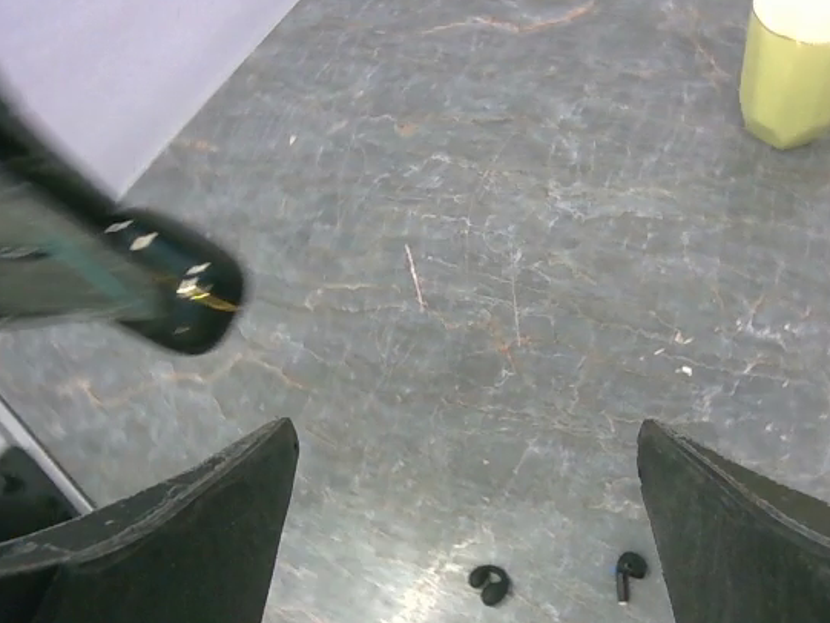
Is it untrue that the small earbud at (632, 566) is not right of the C-shaped earbud at (493, 579)?
A. yes B. no
A.
Swinging the camera right or left would put the small earbud at (632, 566) farther from the centre of view. Which is it?
A. left B. right
A.
